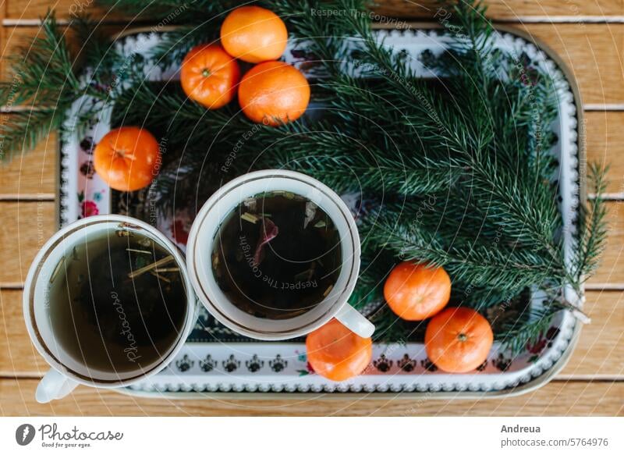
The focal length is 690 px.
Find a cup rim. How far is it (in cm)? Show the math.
Location: (34, 279)
Edge pixels: (25, 287), (195, 315)
Size in pixels = sqrt((195 - 25)^2 + (315 - 287)^2) = 172 px
Physical size ≈ 10.4 cm
Depth = focal length * physical size / size in pixels = 690 * 10.4 / 172 = 41.7 cm
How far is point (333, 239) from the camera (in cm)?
42.8
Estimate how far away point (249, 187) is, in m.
0.42
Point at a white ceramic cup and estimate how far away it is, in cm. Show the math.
Location: (261, 324)
Edge pixels: (202, 208), (374, 325)
Size in pixels = sqrt((374 - 202)^2 + (325 - 208)^2) = 208 px
Physical size ≈ 12.6 cm
Depth = focal length * physical size / size in pixels = 690 * 12.6 / 208 = 41.8 cm
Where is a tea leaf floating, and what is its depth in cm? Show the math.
Location: (265, 237)
Edge pixels: (255, 264), (271, 221)
Size in pixels = sqrt((271 - 255)^2 + (264 - 221)^2) = 46 px
Physical size ≈ 2.9 cm
Depth = focal length * physical size / size in pixels = 690 * 2.9 / 46 = 43.5 cm
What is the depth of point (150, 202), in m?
0.51
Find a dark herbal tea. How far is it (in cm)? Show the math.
Location: (118, 301)
Edge pixels: (94, 368), (140, 234)
Size in pixels = sqrt((140 - 94)^2 + (368 - 234)^2) = 142 px
Physical size ≈ 9.2 cm
Depth = focal length * physical size / size in pixels = 690 * 9.2 / 142 = 44.7 cm
